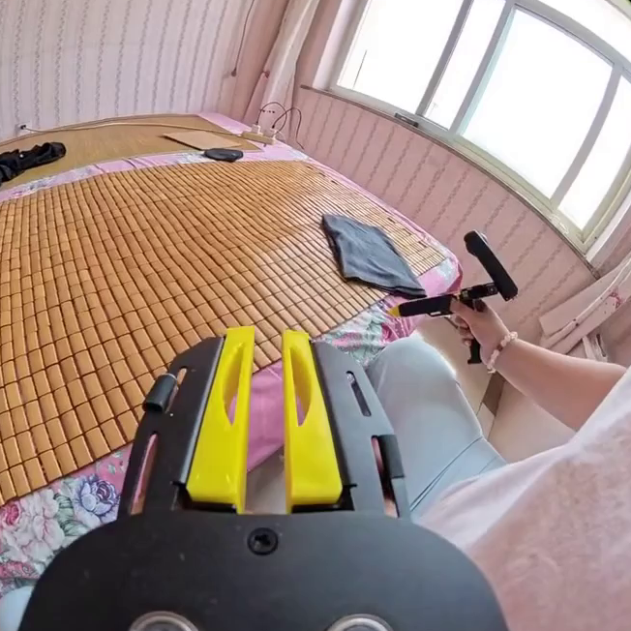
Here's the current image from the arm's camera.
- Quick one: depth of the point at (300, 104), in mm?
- 2056 mm
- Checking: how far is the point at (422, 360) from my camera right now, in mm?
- 548 mm
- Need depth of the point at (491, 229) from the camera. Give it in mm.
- 1657 mm
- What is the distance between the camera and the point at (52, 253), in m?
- 0.442 m
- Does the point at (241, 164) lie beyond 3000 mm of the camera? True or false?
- false
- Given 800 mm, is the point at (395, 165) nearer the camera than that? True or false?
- false
